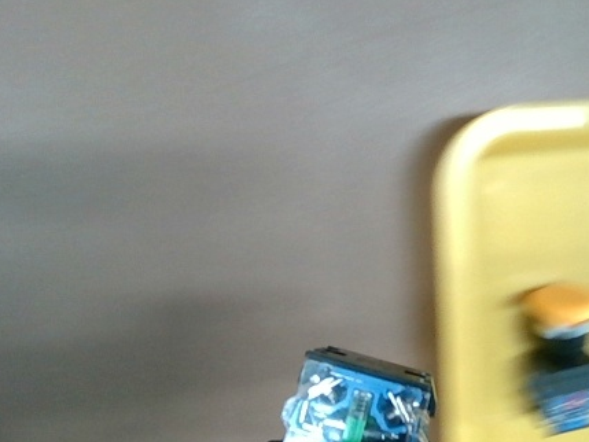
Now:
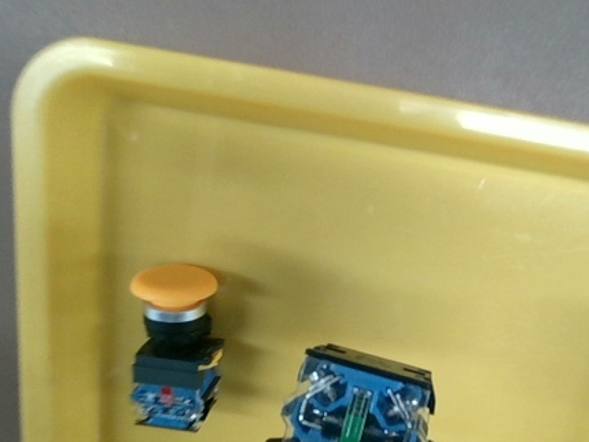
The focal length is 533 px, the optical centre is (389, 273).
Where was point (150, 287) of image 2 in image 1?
[569, 305]
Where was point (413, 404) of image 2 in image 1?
moved
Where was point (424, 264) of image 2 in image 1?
out of view
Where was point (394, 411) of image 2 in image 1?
moved
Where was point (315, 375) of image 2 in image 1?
moved
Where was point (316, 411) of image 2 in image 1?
moved
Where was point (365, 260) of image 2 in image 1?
out of view
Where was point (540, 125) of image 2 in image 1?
out of view
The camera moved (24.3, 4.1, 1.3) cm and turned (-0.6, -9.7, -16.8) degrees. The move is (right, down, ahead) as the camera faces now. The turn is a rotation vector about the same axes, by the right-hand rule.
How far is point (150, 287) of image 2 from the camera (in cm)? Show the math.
Match in image 1: (569, 305)
Lens distortion: small
Corrected for the turn = (569, 305) rotated by (0.6, 9.7, 16.8) degrees = (657, 370)
Disparity in x = 657 − 150 = 507 px
Pixels from centre = 657 − 389 = 268 px
Depth = (focal length × move right − pixels from centre × move ahead) / disparity = (533 × 24.3 − 268 × 1.3) / 507 = (12951.9 − 348.4) / 507 = 12603.5 / 507 = 24.9 cm
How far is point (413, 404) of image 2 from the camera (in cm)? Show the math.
Match in image 1: it moved, so can't triangulate
Depth by eye ≈ 13.3 cm
